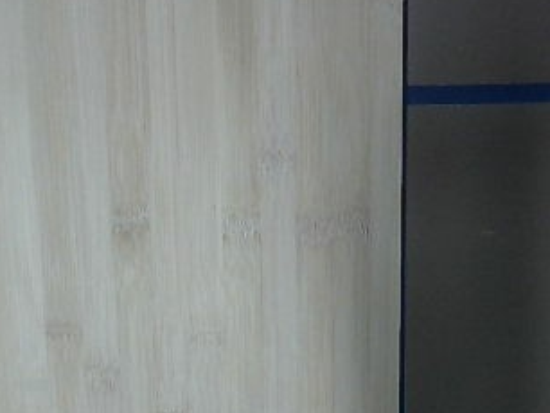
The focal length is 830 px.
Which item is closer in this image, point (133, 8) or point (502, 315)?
point (133, 8)

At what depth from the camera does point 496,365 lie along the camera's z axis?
45.6 centimetres

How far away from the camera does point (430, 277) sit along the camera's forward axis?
1.476 feet

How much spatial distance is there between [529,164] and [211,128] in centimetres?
16.8

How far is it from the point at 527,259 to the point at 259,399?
0.543ft

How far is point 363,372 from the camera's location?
1.474 feet

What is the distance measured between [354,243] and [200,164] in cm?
9.0

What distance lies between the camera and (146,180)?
1.430 feet

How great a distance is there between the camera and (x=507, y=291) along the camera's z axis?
1.473ft

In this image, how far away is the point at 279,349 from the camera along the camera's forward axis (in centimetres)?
44.8

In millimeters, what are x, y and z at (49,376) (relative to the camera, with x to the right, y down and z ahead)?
(-121, 92, 456)

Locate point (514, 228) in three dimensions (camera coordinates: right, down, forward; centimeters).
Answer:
(13.0, 1.2, 44.4)

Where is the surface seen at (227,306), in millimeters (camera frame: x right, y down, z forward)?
(-25, 53, 445)

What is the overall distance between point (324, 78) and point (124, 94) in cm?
10.0

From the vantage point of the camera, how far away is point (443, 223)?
17.52 inches

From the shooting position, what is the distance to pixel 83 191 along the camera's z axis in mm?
439

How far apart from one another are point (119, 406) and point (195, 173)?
0.445 ft

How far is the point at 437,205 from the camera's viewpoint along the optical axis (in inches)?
17.47

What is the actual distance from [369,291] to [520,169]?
104 mm
